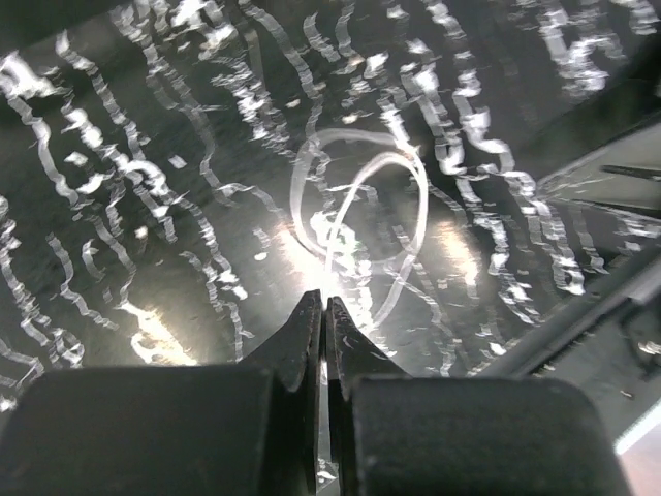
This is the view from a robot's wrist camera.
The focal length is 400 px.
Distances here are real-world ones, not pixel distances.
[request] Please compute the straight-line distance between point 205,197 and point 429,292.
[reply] 20.7 centimetres
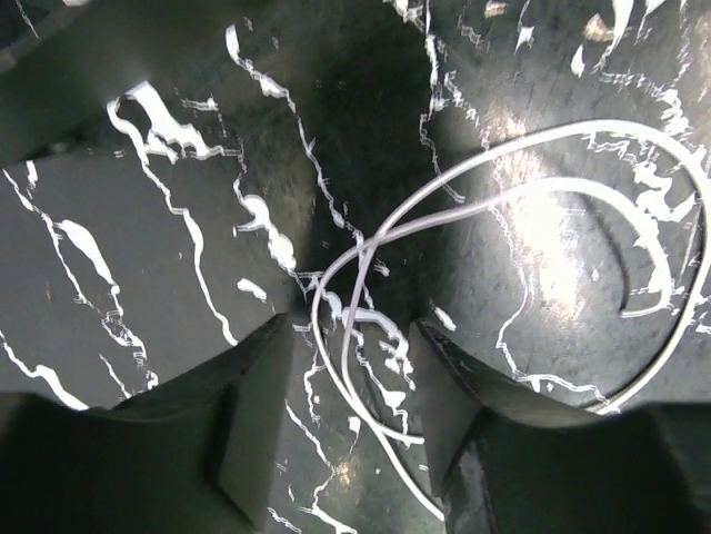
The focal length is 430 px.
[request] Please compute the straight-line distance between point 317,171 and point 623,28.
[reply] 9.1 centimetres
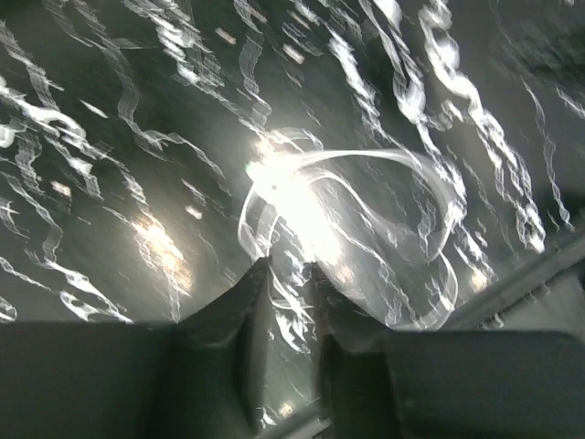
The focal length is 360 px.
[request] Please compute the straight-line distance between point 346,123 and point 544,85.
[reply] 18.1 centimetres
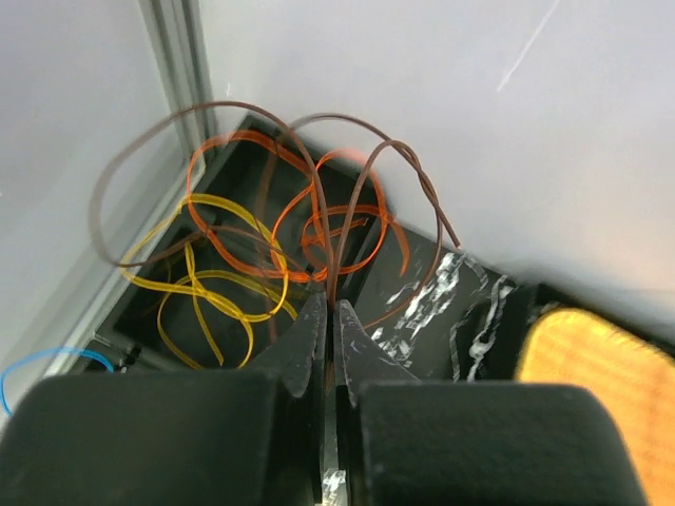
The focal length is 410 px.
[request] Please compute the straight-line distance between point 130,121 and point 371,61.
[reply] 20.8 centimetres
